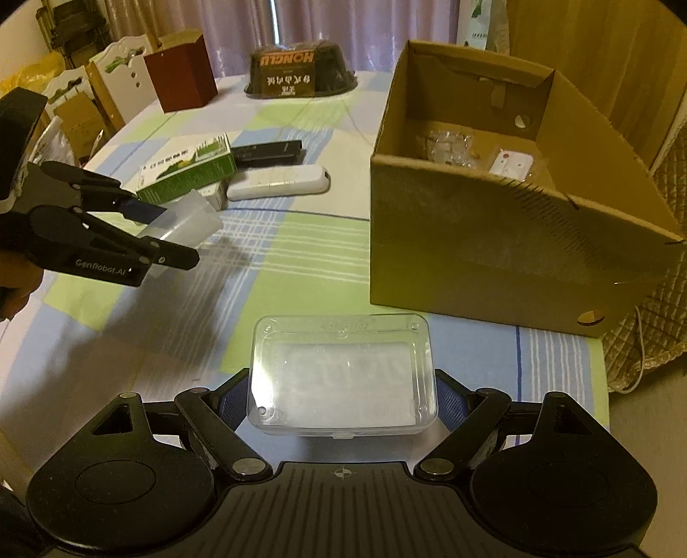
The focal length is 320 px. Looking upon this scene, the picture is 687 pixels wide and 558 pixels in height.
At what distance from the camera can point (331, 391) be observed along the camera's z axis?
0.130 metres

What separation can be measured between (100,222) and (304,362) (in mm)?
154

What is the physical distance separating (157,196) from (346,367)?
0.294 meters

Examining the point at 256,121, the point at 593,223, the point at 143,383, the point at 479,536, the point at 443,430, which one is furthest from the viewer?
the point at 256,121

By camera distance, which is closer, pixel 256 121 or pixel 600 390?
pixel 600 390

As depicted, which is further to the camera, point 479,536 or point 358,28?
point 358,28

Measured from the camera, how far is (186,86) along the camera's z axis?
45.9 cm

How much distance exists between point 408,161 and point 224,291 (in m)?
0.191

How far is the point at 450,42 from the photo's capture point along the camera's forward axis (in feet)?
3.223

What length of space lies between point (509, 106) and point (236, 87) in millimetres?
523

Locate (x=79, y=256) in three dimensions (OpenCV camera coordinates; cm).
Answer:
(-14.2, -2.2, 13.0)

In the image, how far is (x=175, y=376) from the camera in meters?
0.221

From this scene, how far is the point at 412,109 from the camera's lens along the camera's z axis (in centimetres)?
40.1

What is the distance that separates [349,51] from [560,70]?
3.602 ft

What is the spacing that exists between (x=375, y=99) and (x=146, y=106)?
108.6 cm

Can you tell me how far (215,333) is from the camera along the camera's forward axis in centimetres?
24.1

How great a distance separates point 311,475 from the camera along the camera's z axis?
0.184 feet

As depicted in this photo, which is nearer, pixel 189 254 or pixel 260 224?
pixel 189 254

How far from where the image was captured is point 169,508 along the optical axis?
4.1cm

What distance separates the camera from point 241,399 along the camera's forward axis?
0.373ft

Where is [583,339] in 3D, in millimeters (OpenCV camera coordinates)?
(205, 36, 215)

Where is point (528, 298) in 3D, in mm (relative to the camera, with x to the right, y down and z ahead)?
(130, 1, 197)

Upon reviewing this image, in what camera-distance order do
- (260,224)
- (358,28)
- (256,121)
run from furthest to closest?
(358,28) → (256,121) → (260,224)
